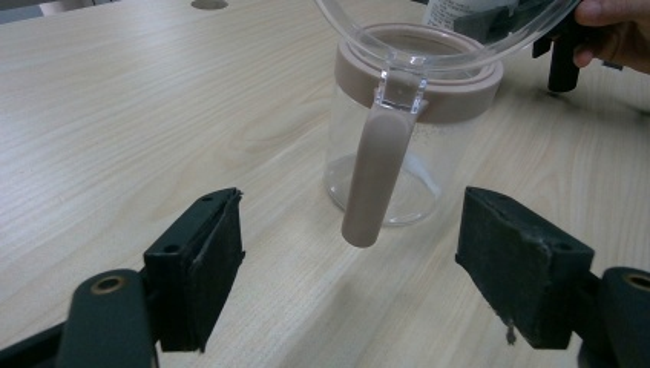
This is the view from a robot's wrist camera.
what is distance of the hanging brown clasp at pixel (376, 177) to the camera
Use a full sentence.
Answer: The range from the camera to the hanging brown clasp at pixel (376, 177) is 5.3 in.
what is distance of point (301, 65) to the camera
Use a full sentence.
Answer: The range from the camera to point (301, 65) is 13.5 in.
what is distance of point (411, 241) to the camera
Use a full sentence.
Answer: The range from the camera to point (411, 241) is 7.7 in.
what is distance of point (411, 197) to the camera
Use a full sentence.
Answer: The range from the camera to point (411, 197) is 7.3 in.
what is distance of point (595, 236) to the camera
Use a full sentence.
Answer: The range from the camera to point (595, 236) is 8.3 in.
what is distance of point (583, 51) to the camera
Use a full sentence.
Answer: The range from the camera to point (583, 51) is 11.3 in.
